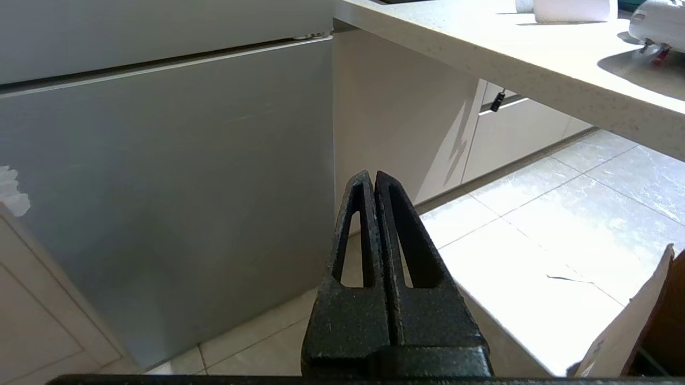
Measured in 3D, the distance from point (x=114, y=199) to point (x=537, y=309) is 1.269 metres.
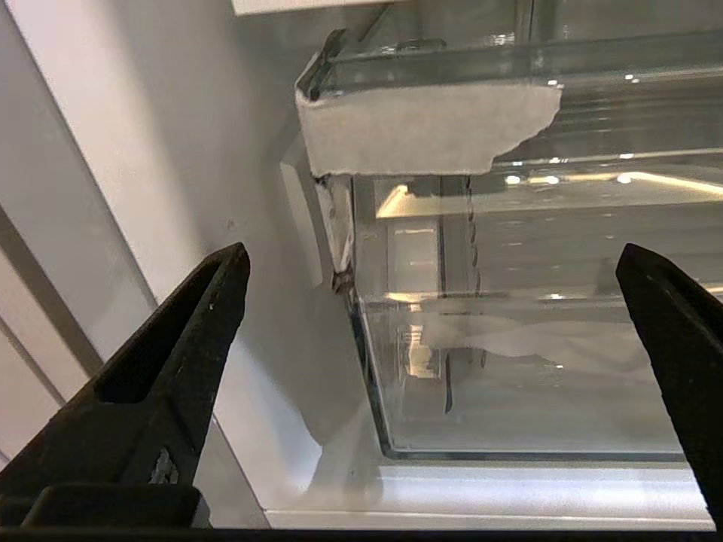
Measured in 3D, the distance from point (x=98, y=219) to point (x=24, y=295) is 0.083 metres.
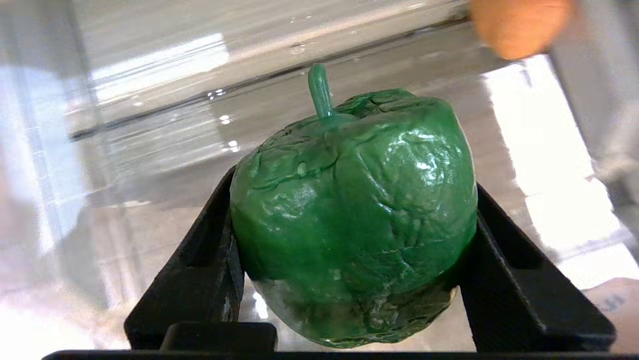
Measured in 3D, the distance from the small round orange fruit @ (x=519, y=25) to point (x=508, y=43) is 0.013 metres.
